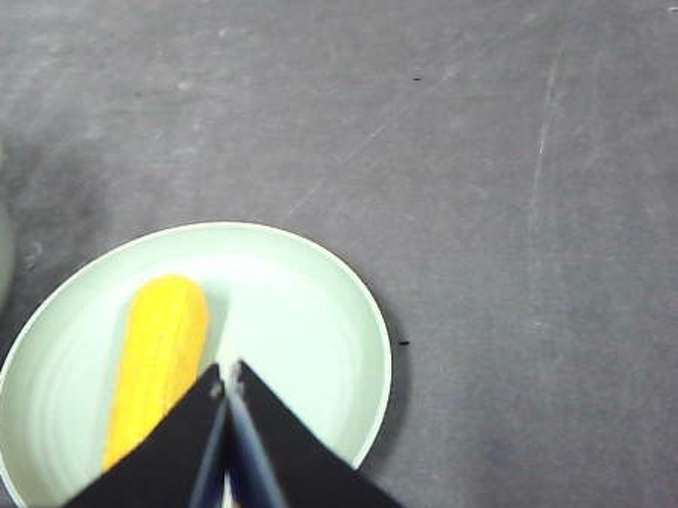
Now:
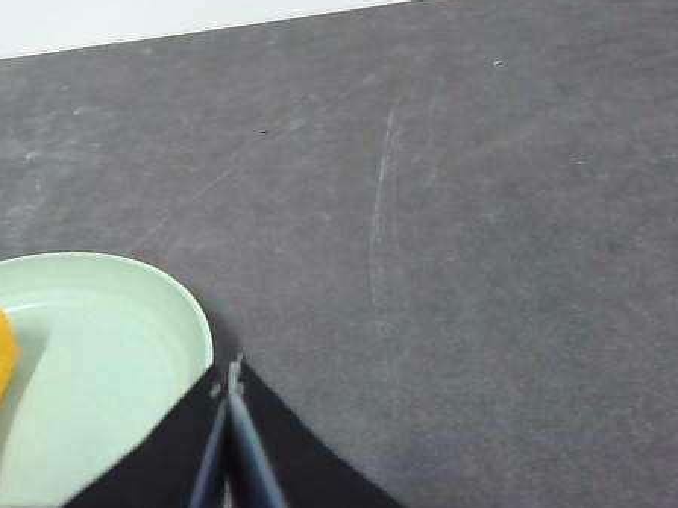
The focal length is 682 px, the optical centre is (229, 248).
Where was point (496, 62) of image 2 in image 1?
[670, 9]
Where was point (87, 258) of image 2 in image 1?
[263, 231]
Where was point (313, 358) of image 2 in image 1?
[472, 352]
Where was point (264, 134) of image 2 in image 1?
[417, 82]
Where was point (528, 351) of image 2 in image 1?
[676, 369]
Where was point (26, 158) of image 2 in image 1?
[180, 89]
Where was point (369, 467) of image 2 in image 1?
[524, 466]
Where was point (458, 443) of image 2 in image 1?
[605, 454]
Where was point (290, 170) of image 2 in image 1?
[445, 132]
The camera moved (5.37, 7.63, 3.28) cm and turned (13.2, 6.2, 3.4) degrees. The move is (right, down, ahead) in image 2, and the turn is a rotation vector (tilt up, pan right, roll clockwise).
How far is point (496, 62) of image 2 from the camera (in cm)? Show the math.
Match in image 1: (670, 9)
Lens distortion: small
Without the rotation = (670, 9) rotated by (-13.2, -6.2, -3.4) degrees = (544, 163)
Shift in y = 163 - 62 = 101 px
Pixels from centre = 163 - 248 = -85 px
Depth = (focal length × move down - pixels from centre × move ahead) / shift = (682 × 7.63 - (-85) × 3.28) / 101 = (5203.66 - (-278.8)) / 101 = 5482.46 / 101 = 54.3 cm
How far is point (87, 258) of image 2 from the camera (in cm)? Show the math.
Match in image 1: (263, 231)
Lens distortion: small
Without the rotation = (263, 231) rotated by (-13.2, -6.2, -3.4) degrees = (192, 390)
Shift in y = 390 - 258 = 132 px
Pixels from centre = 390 - 248 = 142 px
Depth = (focal length × move down - pixels from centre × move ahead) / shift = (682 × 7.63 - 142 × 3.28) / 132 = (5203.66 - 465.76) / 132 = 4737.9 / 132 = 35.9 cm
